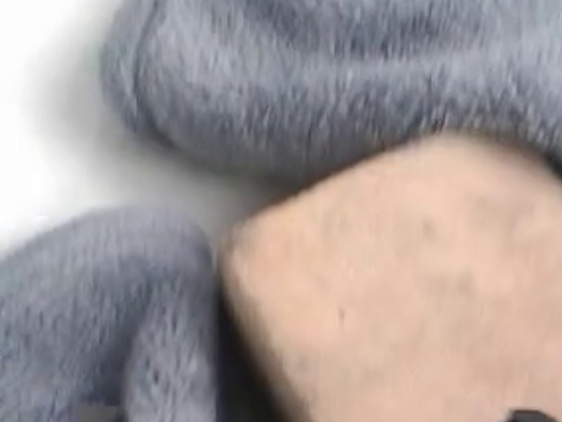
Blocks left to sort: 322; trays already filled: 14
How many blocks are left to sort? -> There are 322 blocks left to sort.
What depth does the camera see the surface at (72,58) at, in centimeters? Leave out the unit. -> 31.6
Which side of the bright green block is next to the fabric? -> The block is tan, not green.
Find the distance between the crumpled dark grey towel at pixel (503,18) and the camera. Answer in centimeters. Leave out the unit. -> 24.3
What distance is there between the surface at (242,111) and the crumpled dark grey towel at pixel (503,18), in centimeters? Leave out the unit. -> 7.0
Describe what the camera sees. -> A tan block with a slightly speckled face fills much of the lower right. Fluffy grey fabric lies above it and to its left, on a white surface. The view is close up and a little blurry.
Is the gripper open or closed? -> I can't tell, because not enough of the gripper is in view.
